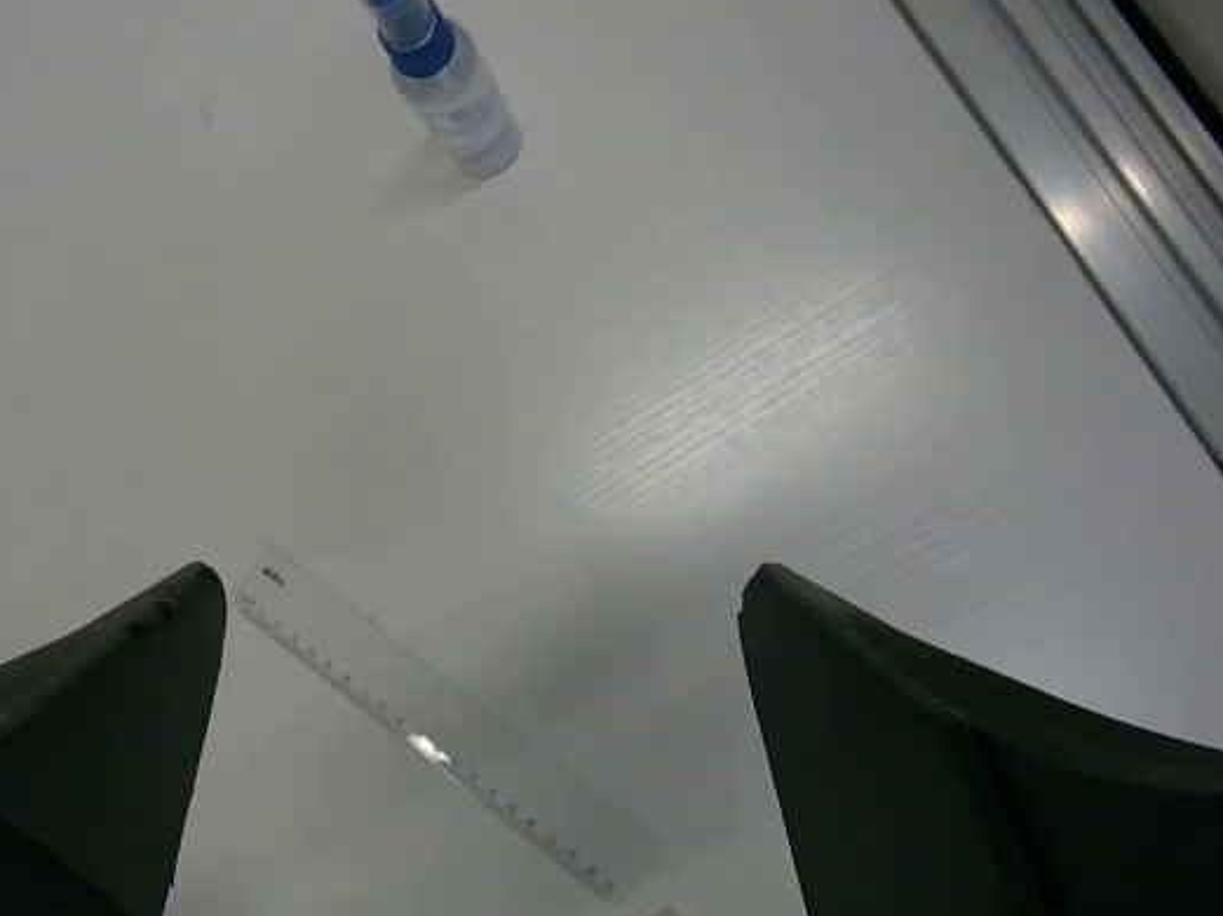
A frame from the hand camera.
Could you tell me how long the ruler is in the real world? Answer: about 0.209m
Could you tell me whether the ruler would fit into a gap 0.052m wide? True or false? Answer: true
